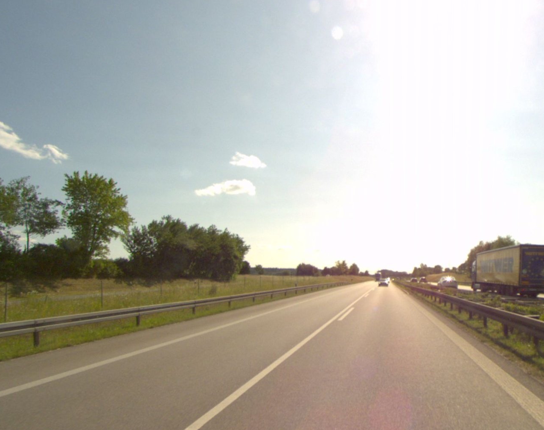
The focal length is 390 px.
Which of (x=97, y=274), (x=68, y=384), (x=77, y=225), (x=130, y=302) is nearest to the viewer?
(x=68, y=384)

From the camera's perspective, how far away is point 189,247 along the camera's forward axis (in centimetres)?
6950

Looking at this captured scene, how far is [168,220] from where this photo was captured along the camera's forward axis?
2805 inches

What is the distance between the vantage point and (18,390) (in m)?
7.42

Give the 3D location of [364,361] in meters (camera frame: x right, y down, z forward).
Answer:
(1.77, 2.84, 7.08)

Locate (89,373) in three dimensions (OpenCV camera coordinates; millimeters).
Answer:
(-3333, 3101, 8317)

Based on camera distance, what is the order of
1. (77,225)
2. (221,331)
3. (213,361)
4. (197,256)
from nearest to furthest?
(213,361)
(221,331)
(77,225)
(197,256)

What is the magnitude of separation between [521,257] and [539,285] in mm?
2921

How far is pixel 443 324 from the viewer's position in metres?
11.7

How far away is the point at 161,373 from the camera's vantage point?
7.68 m

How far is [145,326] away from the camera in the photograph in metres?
15.6

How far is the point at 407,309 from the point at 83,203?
40911 mm

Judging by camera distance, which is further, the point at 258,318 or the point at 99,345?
the point at 258,318

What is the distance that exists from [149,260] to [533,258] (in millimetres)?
53008

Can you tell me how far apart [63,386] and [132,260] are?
55.6 m

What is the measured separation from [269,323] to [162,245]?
52.5 meters

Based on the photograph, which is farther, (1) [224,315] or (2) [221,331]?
(1) [224,315]

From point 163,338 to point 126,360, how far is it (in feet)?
11.6

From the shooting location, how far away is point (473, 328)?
10244mm

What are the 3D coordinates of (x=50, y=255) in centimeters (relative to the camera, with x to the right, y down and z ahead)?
(-2111, 471, 4680)

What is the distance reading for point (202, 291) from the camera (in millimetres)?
35315

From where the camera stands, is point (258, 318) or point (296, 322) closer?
point (296, 322)

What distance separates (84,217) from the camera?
52528mm
